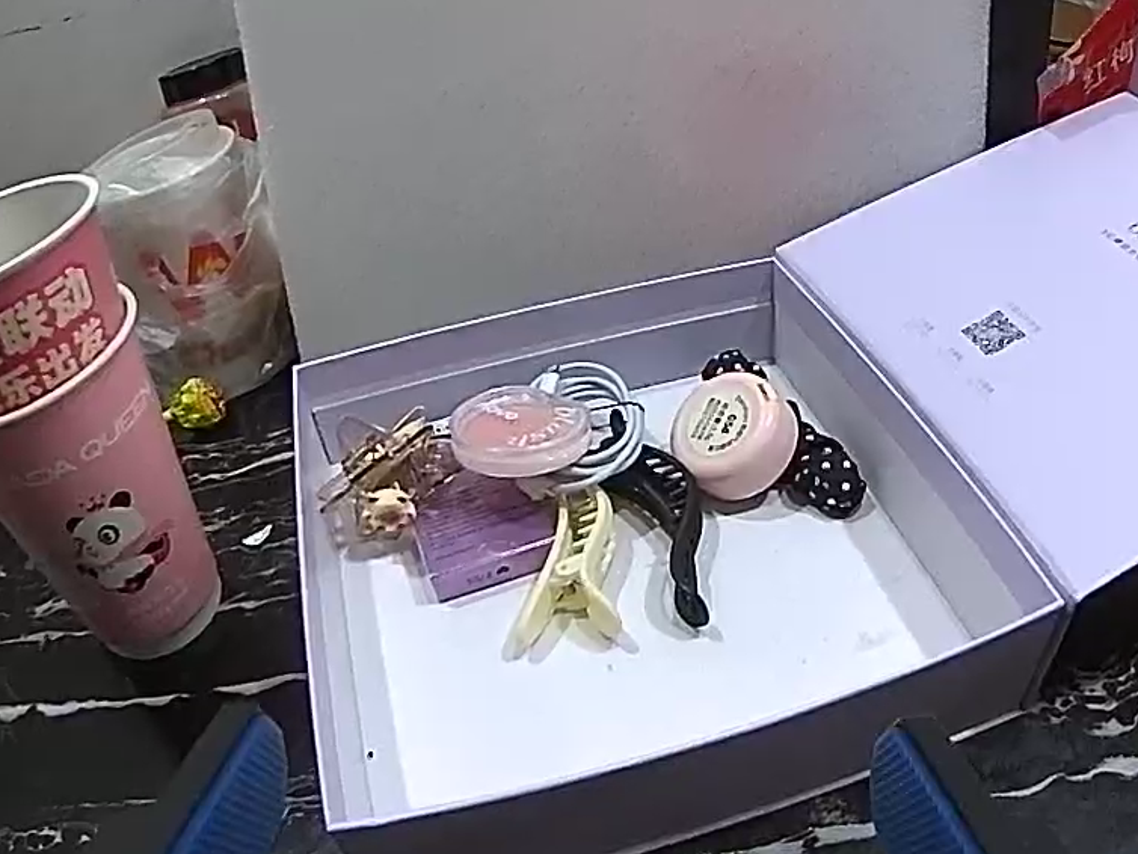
Query: Distance of the white foam sheet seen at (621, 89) from the lens?
Result: 38 centimeters
Query: How much is the width of the pink compact?
Result: 5 centimeters
Query: what is distance of the pink round jar to the camera
Result: 35 centimeters
Query: Who's closer to the camera, the small purple case or the open lilac box?
Result: the open lilac box
Query: Camera distance of the pink compact?
Result: 35 centimeters
